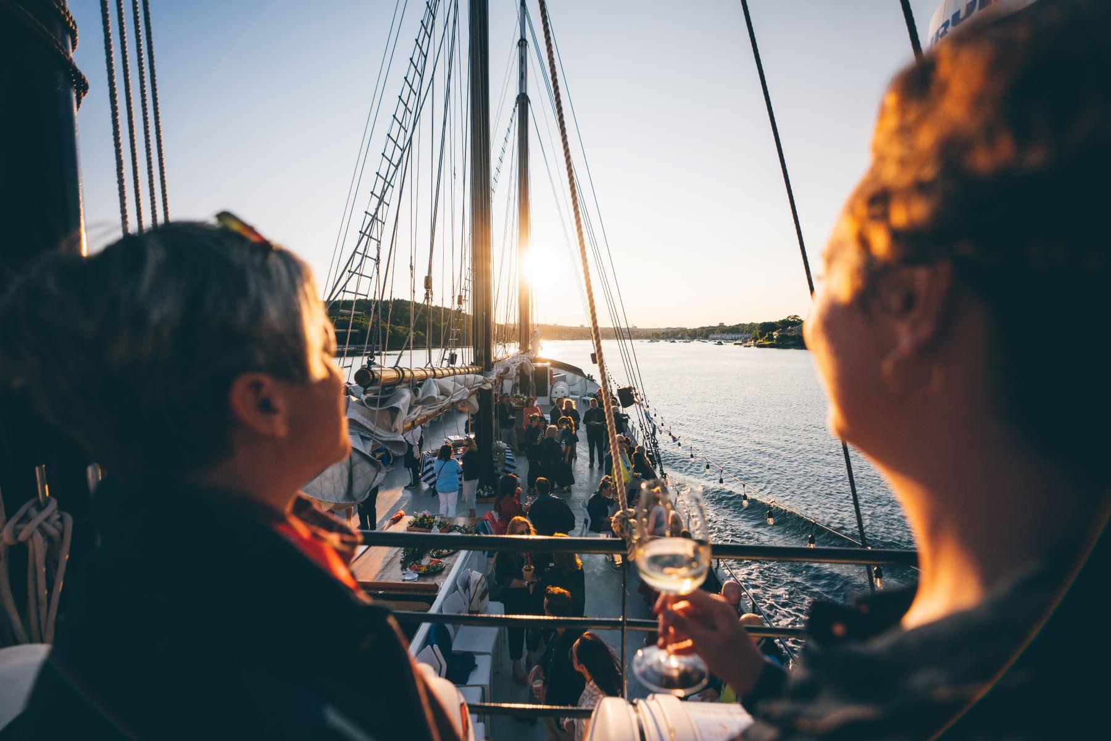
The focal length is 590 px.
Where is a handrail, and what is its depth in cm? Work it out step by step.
Pixel: (621, 548)
Opposite edges: (363, 539), (915, 557)
Span in pixels = √((915 − 363)² + (557 − 539)²) = 552 px
True span ≈ 100.0 cm
Depth = focal length × true span / span in pixels = 590 × 100.0 / 552 = 106.9 cm
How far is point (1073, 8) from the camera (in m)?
0.458
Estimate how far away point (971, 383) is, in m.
0.480
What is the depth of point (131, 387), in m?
0.565
